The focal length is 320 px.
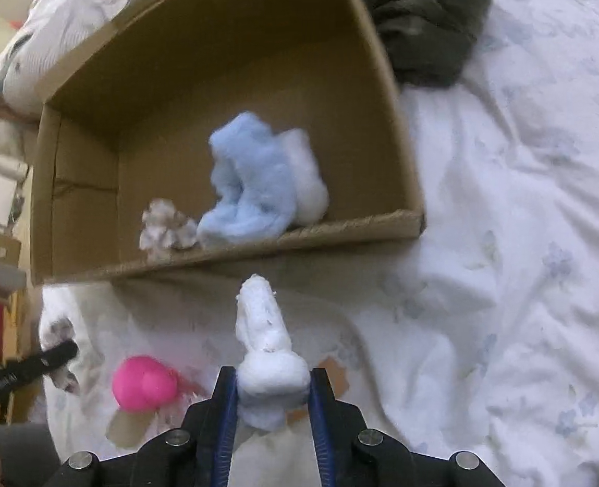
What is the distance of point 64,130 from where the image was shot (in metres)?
0.241

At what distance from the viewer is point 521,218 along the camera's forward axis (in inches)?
6.41

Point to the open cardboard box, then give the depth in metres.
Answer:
(392, 92), 0.108 metres

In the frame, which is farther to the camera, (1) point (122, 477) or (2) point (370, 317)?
(2) point (370, 317)

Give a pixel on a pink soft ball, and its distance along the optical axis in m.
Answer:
(144, 384), 0.195 m

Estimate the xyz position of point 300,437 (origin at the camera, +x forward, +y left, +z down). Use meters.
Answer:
(0.171, -0.002, 0.118)

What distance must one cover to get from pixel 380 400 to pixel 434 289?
67 mm

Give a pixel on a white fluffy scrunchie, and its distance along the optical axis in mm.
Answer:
[267, 348], 115 mm

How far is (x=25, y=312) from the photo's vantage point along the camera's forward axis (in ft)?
4.150

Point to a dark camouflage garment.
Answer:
(423, 3)

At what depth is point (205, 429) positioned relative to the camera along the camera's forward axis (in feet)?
0.245

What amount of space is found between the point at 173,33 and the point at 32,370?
0.266 m

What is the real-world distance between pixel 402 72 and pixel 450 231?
0.141m

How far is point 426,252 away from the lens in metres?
0.172

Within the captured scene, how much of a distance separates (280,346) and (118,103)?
0.963 feet

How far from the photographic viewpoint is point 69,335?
0.214 meters

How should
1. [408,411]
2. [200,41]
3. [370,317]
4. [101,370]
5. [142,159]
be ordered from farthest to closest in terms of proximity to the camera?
[142,159], [101,370], [200,41], [370,317], [408,411]

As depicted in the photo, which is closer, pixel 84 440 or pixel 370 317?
pixel 370 317

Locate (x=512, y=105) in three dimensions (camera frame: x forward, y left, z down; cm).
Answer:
(18.7, -16.0, -11.1)

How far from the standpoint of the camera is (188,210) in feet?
0.850

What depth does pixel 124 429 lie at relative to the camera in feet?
0.672
